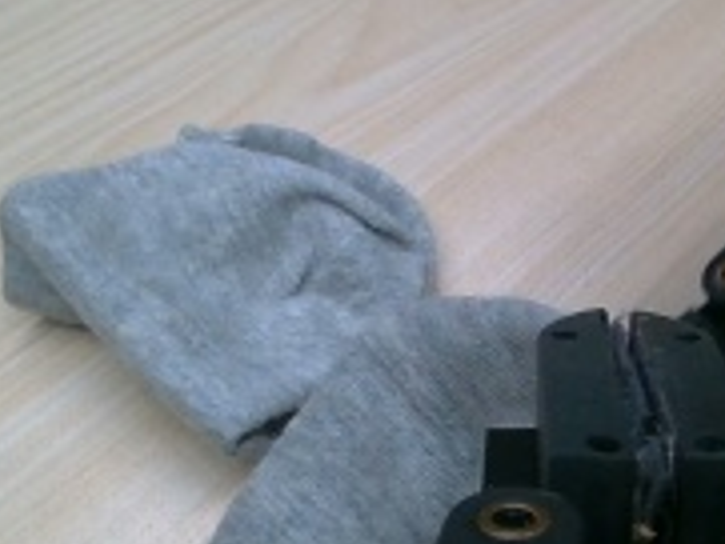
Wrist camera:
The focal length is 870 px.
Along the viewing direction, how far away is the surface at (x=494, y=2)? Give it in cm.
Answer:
29.6
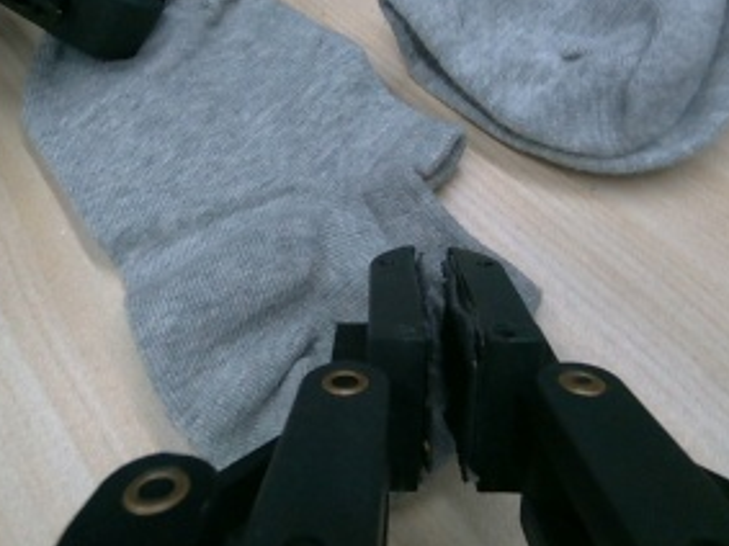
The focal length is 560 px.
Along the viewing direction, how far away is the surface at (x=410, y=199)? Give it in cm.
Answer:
10.8
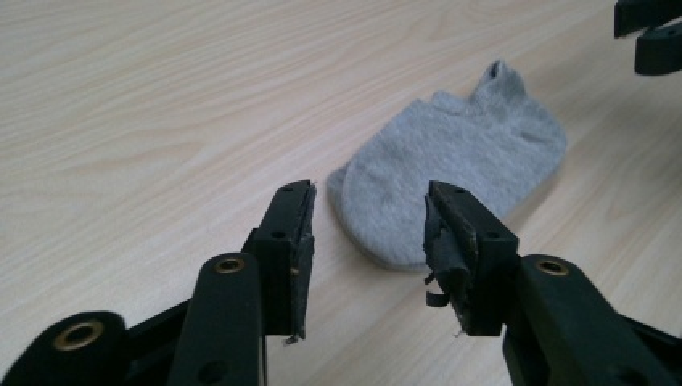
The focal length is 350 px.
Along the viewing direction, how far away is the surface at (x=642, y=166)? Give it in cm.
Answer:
22.7
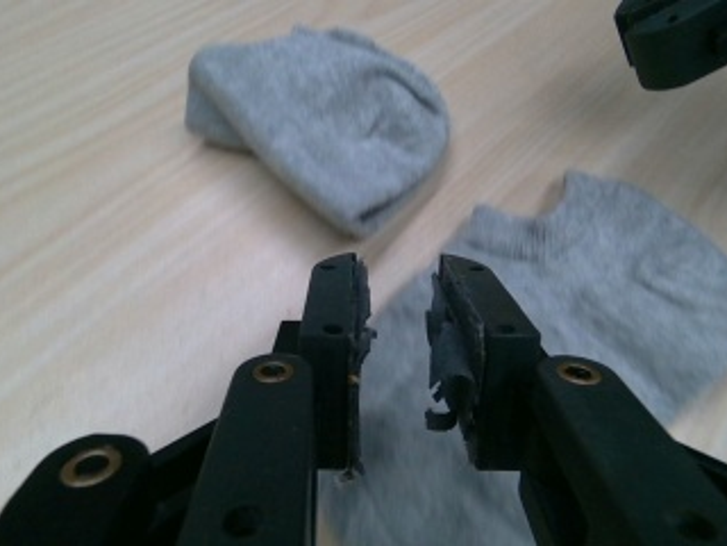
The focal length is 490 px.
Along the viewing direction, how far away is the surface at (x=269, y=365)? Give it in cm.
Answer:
7.2
